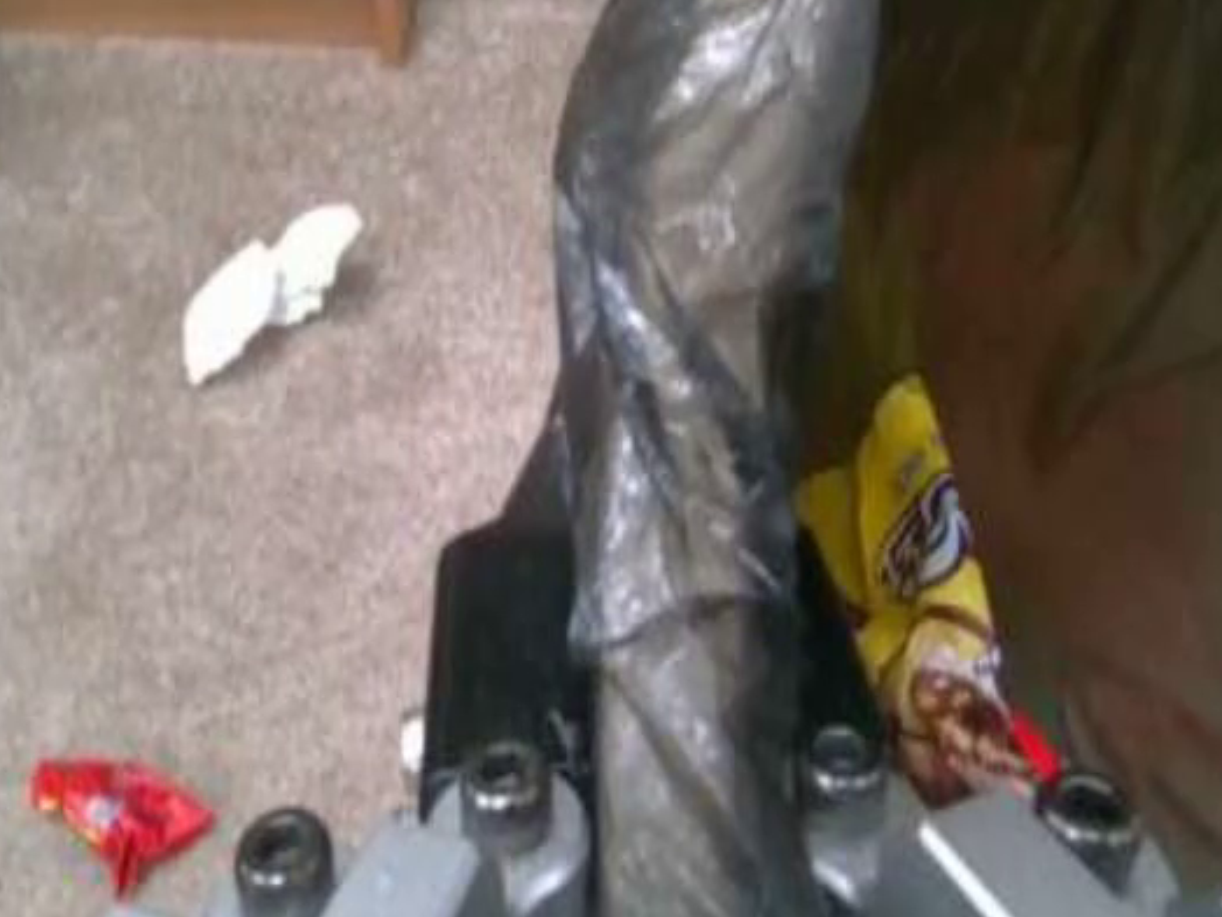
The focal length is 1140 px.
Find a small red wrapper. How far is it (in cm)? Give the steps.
Position in the image: (127, 813)
Endpoints: (77, 759), (167, 857)
Size in pixels = sqrt((167 - 77)^2 + (857 - 759)^2) = 133 px
Physical size: about 5.8 cm
Depth = focal length * physical size / size in pixels = 1140 * 5.8 / 133 = 49.7 cm
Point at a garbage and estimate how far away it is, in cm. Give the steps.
Position in the image: (267, 288)
Endpoints: (183, 337), (361, 231)
Size in pixels = sqrt((361 - 183)^2 + (337 - 231)^2) = 207 px
Physical size: about 11.0 cm
Depth = focal length * physical size / size in pixels = 1140 * 11.0 / 207 = 60.6 cm
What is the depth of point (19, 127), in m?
0.757
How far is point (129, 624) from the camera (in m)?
0.573
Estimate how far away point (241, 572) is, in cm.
58.6
